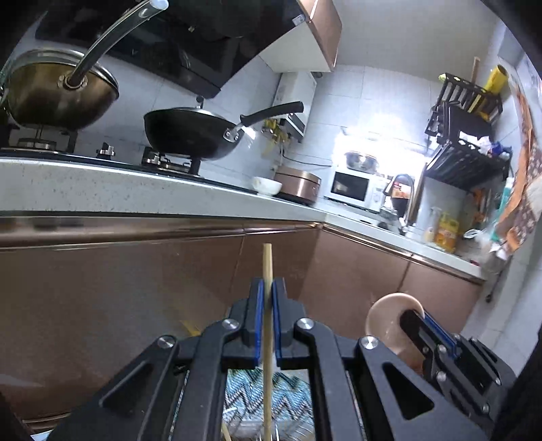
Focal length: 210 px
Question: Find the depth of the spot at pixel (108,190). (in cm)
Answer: That's 16 centimeters.

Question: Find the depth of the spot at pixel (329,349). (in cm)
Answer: That's 6 centimeters.

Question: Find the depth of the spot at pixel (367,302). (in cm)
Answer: That's 84 centimeters.

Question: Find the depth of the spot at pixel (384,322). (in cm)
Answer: That's 13 centimeters.

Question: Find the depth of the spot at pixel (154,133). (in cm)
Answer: That's 46 centimeters.

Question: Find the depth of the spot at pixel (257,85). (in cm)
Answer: That's 107 centimeters.

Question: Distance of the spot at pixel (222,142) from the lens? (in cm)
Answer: That's 52 centimeters.

